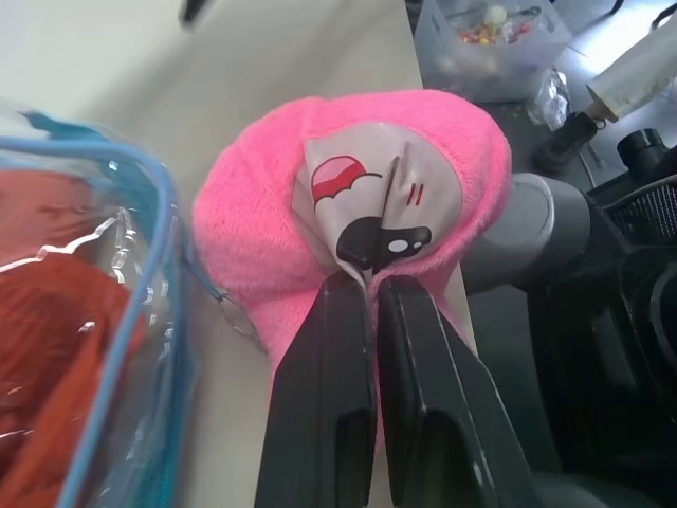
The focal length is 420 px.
pixel (441, 338) camera depth (metres)	0.070
pixel (390, 97) depth estimate (metres)	0.115
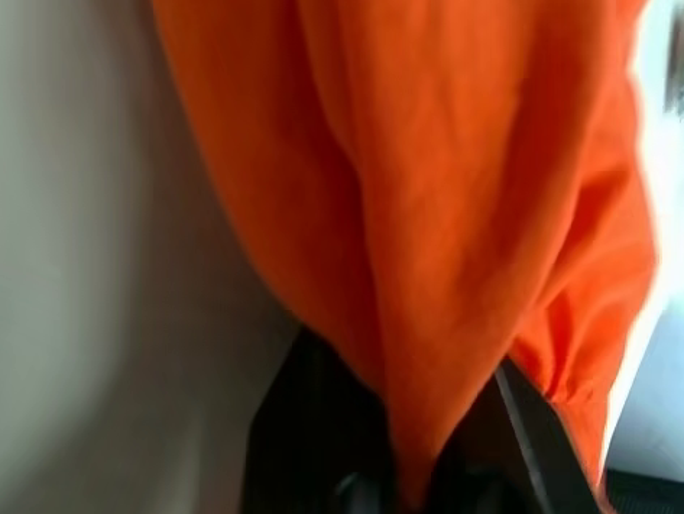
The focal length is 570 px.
pixel (352, 96) camera depth (metres)	0.059
pixel (411, 57) depth estimate (metres)	0.060
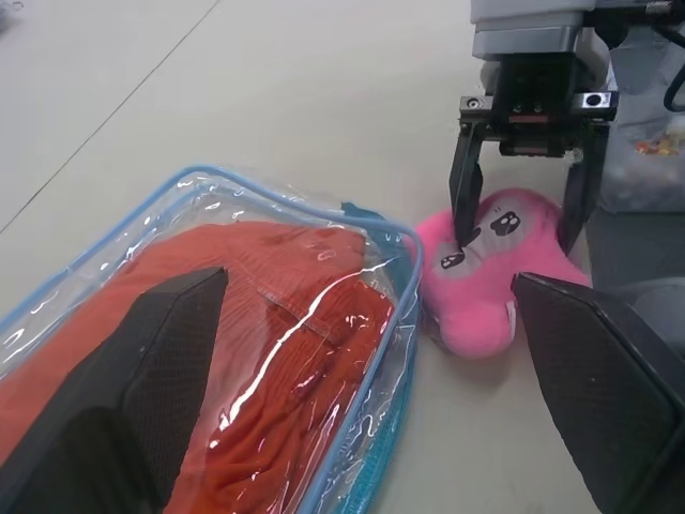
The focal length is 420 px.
pixel (385, 408) camera depth (metres)	0.198
pixel (172, 465) depth estimate (metres)	0.069
